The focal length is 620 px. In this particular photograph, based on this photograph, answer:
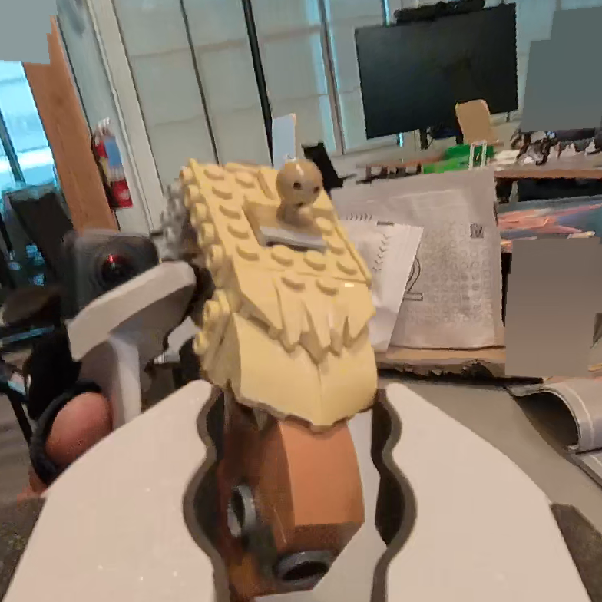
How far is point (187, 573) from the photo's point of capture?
0.244 feet

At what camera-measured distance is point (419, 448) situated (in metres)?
0.10

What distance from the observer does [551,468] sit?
33.1 centimetres

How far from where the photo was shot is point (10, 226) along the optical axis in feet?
16.21
